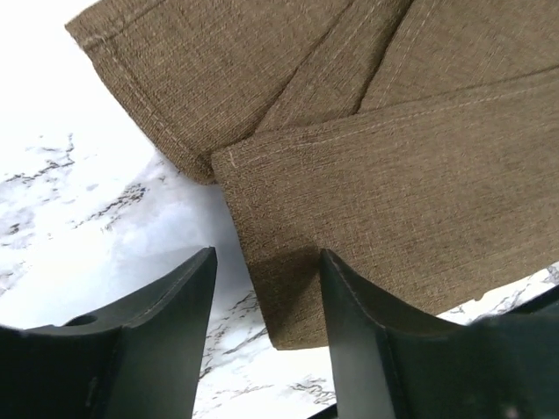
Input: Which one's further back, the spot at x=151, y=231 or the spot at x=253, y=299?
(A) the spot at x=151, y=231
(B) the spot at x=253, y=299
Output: (B)
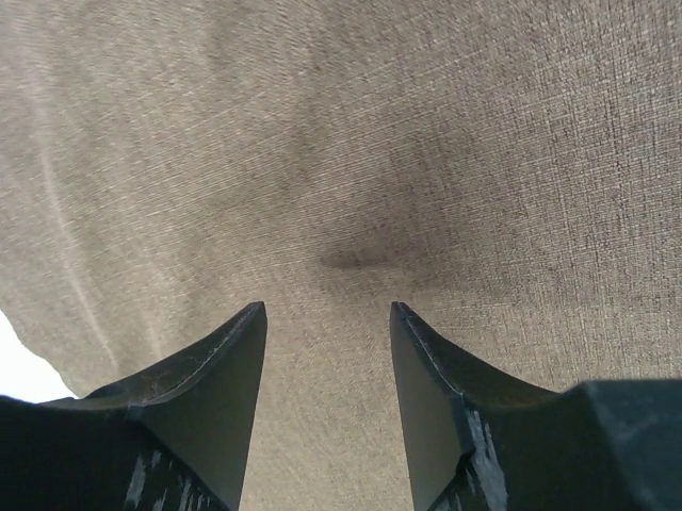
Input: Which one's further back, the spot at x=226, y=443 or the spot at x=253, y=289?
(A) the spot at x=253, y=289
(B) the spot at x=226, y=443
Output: (A)
